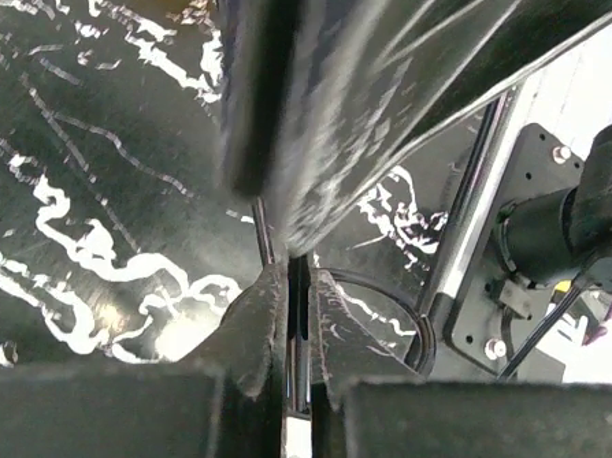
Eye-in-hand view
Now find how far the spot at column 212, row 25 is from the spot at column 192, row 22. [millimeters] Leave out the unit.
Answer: 13
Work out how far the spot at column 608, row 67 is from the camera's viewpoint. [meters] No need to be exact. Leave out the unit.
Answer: 0.49
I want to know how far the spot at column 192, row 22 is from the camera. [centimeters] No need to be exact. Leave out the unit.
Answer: 34
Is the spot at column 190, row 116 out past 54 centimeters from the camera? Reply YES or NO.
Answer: NO.
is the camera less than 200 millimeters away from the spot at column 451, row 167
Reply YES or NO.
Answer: NO.
